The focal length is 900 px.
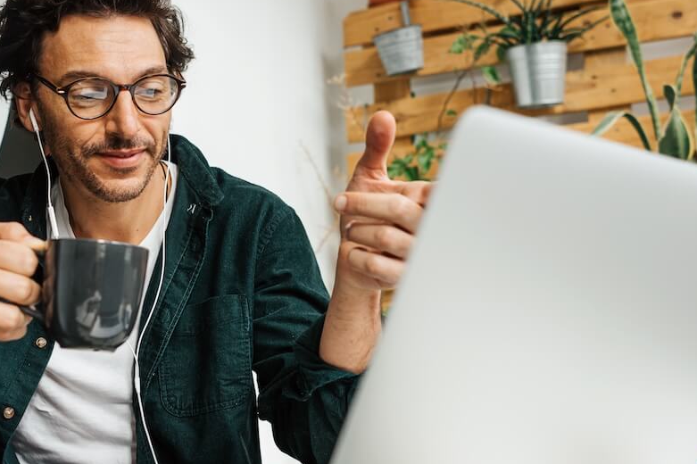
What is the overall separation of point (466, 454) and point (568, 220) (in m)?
0.15

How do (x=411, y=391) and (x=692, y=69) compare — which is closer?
(x=411, y=391)

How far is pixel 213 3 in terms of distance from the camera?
2433 millimetres

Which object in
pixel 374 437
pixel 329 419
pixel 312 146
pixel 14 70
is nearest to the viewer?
pixel 374 437

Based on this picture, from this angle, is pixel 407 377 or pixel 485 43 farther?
pixel 485 43

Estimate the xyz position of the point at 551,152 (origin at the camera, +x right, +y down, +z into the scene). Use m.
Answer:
(0.10, -0.04, 0.47)

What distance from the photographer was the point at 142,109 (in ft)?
4.42

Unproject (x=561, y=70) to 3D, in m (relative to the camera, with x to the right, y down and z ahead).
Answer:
(0.60, -0.45, 2.61)

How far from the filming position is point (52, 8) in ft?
4.63

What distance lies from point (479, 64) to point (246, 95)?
0.73 m

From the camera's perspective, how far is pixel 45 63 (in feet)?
4.59

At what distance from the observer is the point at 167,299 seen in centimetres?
131

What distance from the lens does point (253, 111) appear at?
8.59 ft

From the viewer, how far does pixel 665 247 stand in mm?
562

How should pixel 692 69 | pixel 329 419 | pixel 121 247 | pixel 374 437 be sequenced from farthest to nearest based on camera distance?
pixel 692 69 → pixel 329 419 → pixel 121 247 → pixel 374 437

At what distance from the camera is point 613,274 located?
0.55 m

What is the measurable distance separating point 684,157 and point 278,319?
145 cm

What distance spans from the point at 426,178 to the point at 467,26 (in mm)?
492

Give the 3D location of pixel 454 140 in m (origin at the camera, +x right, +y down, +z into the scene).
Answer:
(0.05, -0.04, 0.43)

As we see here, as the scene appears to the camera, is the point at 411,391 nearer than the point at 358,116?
Yes

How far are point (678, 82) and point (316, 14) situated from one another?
4.00 ft

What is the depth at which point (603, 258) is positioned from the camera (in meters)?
0.53

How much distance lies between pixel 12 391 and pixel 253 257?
0.39 meters
